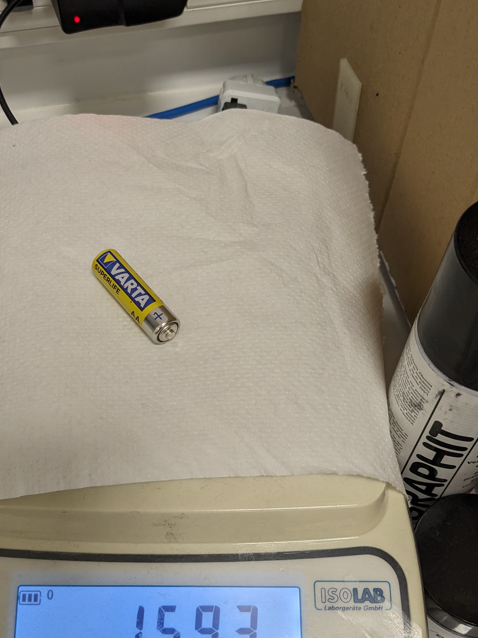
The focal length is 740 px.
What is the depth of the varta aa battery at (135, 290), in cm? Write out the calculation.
Edges: (98, 254), (172, 338)
Real span ≈ 4.8 cm
Apparent span = √((172 - 98)² + (338 - 254)²) = 112 px
Depth = focal length × real span / apparent span = 740 × 4.8 / 112 = 31.7 cm
